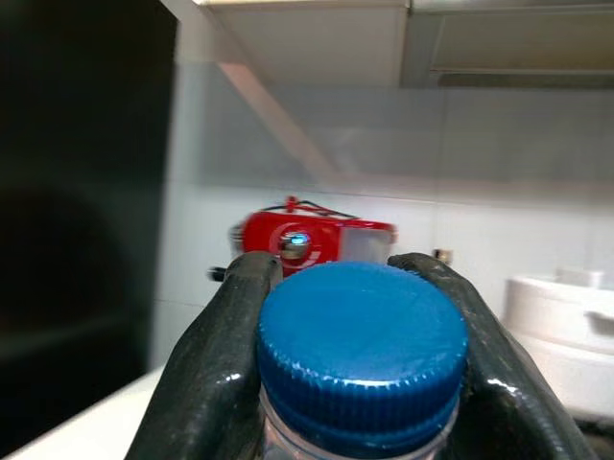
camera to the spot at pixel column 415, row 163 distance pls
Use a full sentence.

As far as I can tell, the spot at pixel column 415, row 163 is 82.4 centimetres from the camera.

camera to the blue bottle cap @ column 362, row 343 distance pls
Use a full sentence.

As far as I can tell, the blue bottle cap @ column 362, row 343 is 5.7 centimetres from the camera.

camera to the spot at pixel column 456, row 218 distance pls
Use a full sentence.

As far as I can tell, the spot at pixel column 456, row 218 is 80.8 centimetres from the camera.

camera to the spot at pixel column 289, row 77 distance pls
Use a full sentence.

As far as I can tell, the spot at pixel column 289, row 77 is 82.0 centimetres from the camera.

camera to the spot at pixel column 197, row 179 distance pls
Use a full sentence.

As far as I can tell, the spot at pixel column 197, row 179 is 89.6 centimetres from the camera.

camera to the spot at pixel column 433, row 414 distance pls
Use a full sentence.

As far as I can tell, the spot at pixel column 433, row 414 is 5.5 centimetres from the camera.

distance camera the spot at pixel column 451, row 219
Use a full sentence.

The photo places the spot at pixel column 451, row 219 at a depth of 80.9 centimetres.

